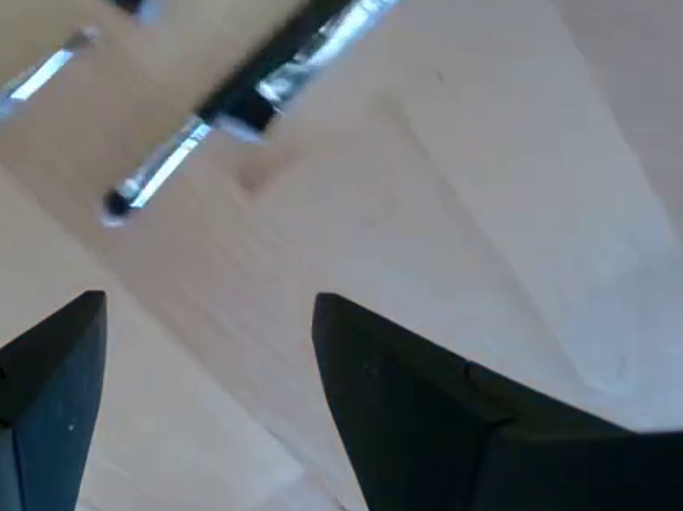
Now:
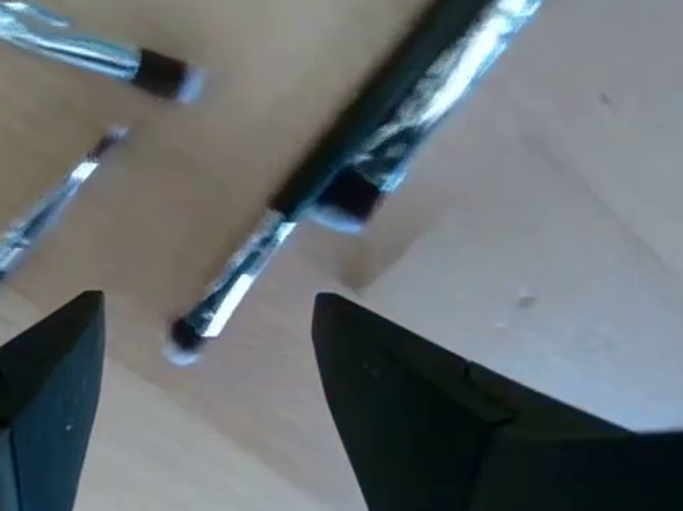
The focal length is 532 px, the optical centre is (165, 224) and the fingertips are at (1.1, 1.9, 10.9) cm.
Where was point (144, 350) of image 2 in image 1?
[82, 216]
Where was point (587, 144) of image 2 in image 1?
[423, 108]
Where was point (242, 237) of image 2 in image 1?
[170, 132]
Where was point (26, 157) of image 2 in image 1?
[17, 40]
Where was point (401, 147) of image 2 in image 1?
[294, 83]
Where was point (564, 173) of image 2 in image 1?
[405, 128]
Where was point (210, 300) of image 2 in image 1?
[140, 178]
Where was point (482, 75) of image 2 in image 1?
[356, 41]
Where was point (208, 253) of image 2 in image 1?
[143, 141]
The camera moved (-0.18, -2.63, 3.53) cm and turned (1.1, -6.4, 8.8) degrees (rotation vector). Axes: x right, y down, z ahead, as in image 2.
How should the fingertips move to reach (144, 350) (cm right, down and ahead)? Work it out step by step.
Same point in image 1: (82, 216)
Lens distortion: small
With the camera's turn undone = (82, 216) rotated by (-1.1, 6.4, -8.8) degrees = (142, 234)
Parallax in y = 234 - 350 = -116 px
Pixels from centre = 234 - 224 = 10 px
Depth = (focal length * move down - pixels from centre * move ahead) / parallax = (532 * (-2.63) - 10 * 3.53) / (-116) = (-1399.16 - 35.3) / (-116) = -1434.46 / (-116) = 12.4 cm
Right of the camera = (x - centre x) * depth / focal length = (144 - 165) * 12.4 / 532 = -0.5 cm
Down from the camera = (y - centre y) * depth / focal length = (350 - 224) * 12.4 / 532 = 2.9 cm
From the fingertips = (right, down, depth) - fingertips = (-0.5, 2.9, 12.4) - (1.1, 1.9, 10.9) = (-1.6, 1.0, 1.5) cm
Is that point where the fingertips would close? maybe
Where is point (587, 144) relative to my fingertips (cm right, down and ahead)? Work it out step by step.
Same point in image 1: (423, 108)
Lens distortion: small
With the camera's turn undone = (423, 108) rotated by (-1.1, 6.4, -8.8) degrees = (477, 67)
Parallax in x = 477 - 587 = -110 px
Pixels from centre = 477 - 165 = 312 px
Depth = (focal length * move right - pixels from centre * move ahead) / parallax = (532 * (-0.18) - 312 * 3.53) / (-110) = (-95.76 - 1101.36) / (-110) = -1197.12 / (-110) = 10.9 cm
Right of the camera: about 8.8 cm
Down from the camera: about -1.7 cm
From the fingertips = (right, down, depth) - fingertips = (8.8, -1.7, 10.9) - (1.1, 1.9, 10.9) = (7.7, -3.6, 0.0) cm
Is that point where the fingertips would close? no
